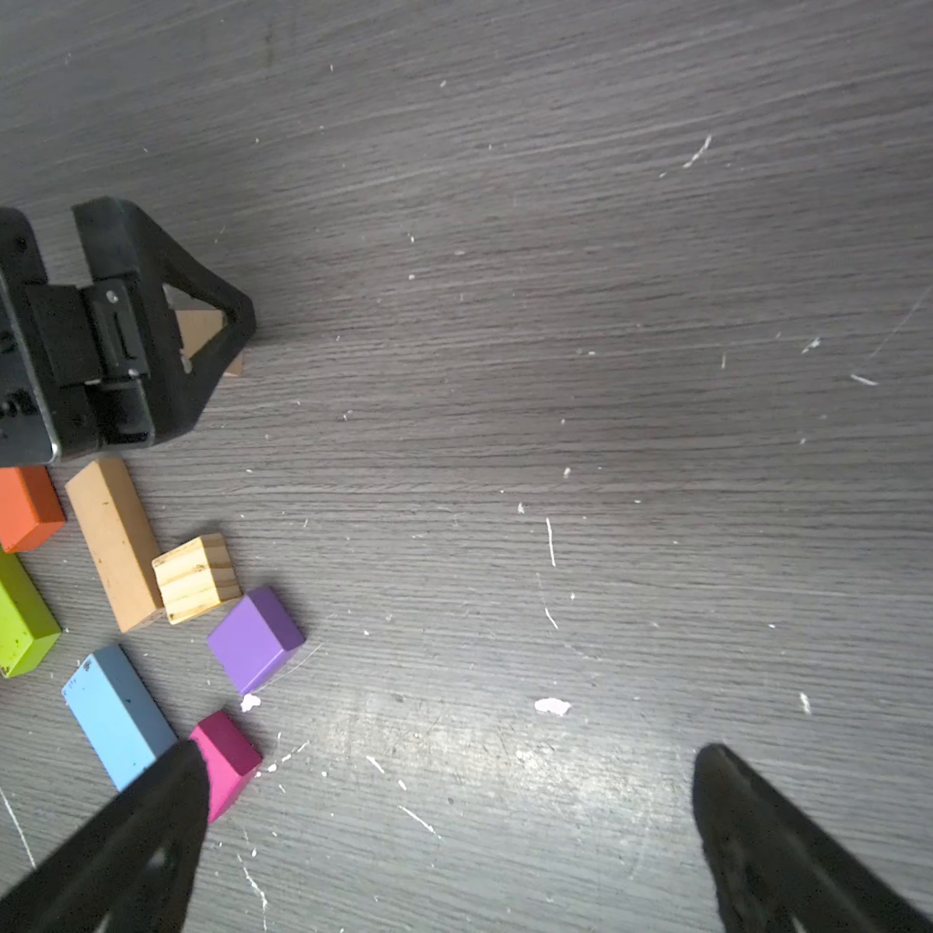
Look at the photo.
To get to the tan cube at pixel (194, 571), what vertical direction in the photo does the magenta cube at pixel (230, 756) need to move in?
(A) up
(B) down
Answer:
A
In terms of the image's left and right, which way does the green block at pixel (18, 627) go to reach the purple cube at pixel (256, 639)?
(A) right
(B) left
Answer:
A
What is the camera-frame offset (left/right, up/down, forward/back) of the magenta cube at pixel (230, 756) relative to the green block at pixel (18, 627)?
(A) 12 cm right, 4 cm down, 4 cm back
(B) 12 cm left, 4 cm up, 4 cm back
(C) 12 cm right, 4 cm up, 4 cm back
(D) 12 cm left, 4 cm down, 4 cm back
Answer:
A
